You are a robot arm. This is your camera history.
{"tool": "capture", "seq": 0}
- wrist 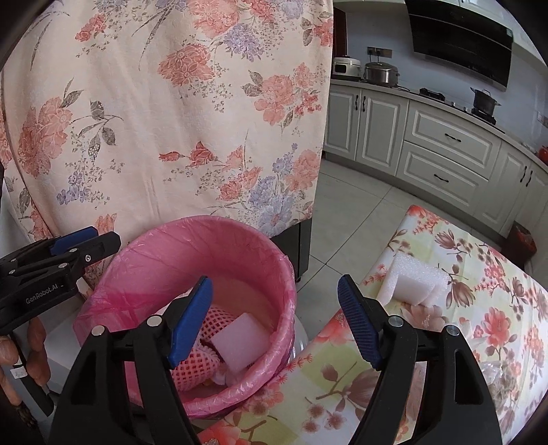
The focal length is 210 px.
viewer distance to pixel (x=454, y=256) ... 27 centimeters
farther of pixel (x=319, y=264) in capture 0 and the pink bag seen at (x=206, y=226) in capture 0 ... pixel (x=319, y=264) in capture 0
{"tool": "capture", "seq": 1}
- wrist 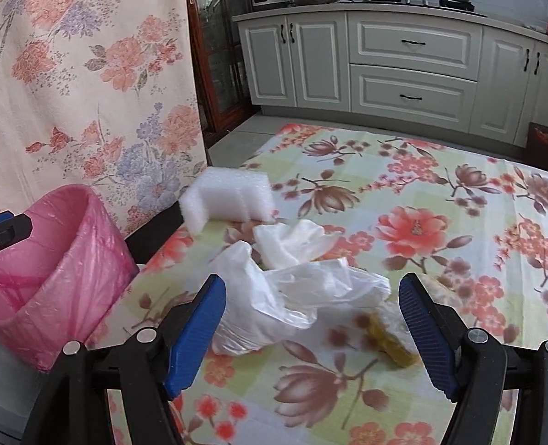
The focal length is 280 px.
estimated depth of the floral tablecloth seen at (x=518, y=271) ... 20 centimeters
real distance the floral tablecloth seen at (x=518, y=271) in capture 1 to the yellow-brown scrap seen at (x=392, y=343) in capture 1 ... 16 centimeters
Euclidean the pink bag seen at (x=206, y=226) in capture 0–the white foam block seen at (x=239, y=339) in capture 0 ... 16 centimeters
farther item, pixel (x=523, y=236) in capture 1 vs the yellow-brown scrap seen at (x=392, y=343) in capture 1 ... pixel (x=523, y=236) in capture 1
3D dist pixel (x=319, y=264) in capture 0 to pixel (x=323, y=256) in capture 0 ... 6 centimeters
